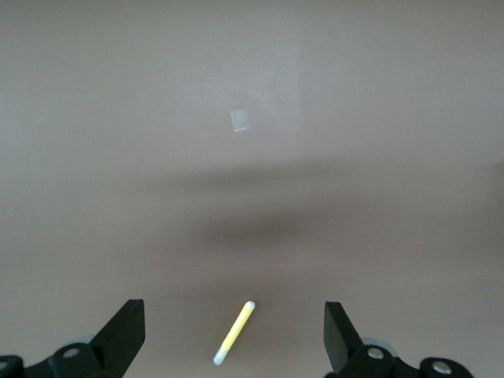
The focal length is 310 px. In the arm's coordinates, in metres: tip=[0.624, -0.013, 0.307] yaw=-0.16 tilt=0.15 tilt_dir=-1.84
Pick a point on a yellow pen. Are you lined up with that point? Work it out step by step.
Yellow pen: at (234, 333)
Going straight down, the gripper lands at: (250, 184)
Offset right in the image ≈ -0.035 m
Offset up in the image ≈ -0.255 m
Image right, in the arm's axes = (cos(yaw), sin(yaw)) = (cos(-0.16), sin(-0.16)) = (0.987, -0.159)
Image up, in the arm's axes = (-sin(yaw), cos(yaw)) = (0.159, 0.987)
Move = offset right × image right + offset up × image up = -0.035 × (0.987, -0.159) + (-0.255) × (0.159, 0.987) = (-0.075, -0.246) m
New position = tip + move = (0.624, -0.013) + (-0.075, -0.246) = (0.549, -0.259) m
Distance to move = √((-0.075)² + (-0.246)²) = 0.257 m
Lined up (within 0.02 m)? 0.257 ≥ 0.02, so no
